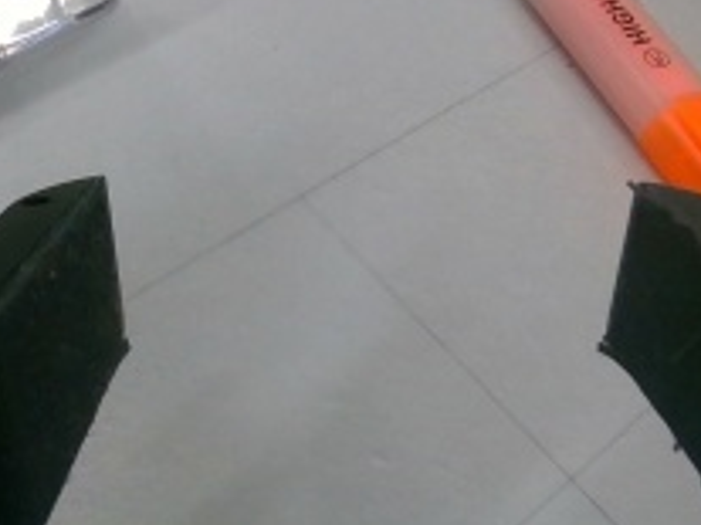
If I drew a straight line from point (621, 381) to the orange highlighter at (658, 76), how long would it be in centimeters? -> Roughly 8.7 cm in a straight line.
how far apart point (482, 448) and point (567, 333)
Use centimeters. -> Around 3.6 cm, point to point.
How far does point (621, 381) lie from the point of view of this shot in centimeters? -> Its depth is about 16.5 cm.
What depth does the camera see point (428, 232) at in centimeters? -> Approximately 18.5 cm.
What's the camera depth reading for the orange highlighter at (658, 76) in centimeters? -> It's roughly 20.2 cm from the lens.
Find out if point (587, 340) is farther than 40 cm from the camera
Yes or no? -> No.
Kindly provide the distance between point (421, 475) and point (597, 418). Use centimeters. -> About 4.1 cm, straight-line.
